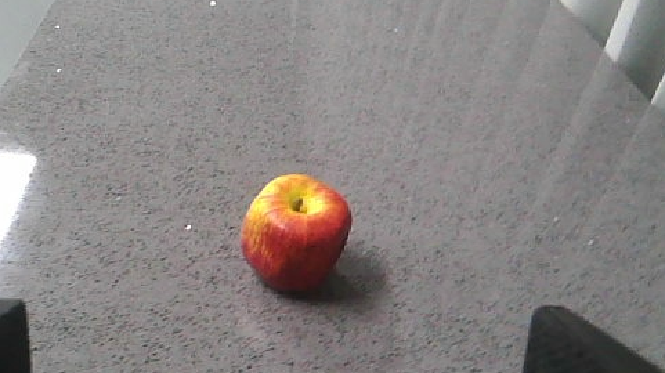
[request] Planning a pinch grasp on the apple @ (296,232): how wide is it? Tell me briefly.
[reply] roughly 6.6 cm
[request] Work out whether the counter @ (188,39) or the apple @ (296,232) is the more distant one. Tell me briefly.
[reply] The counter, by depth.
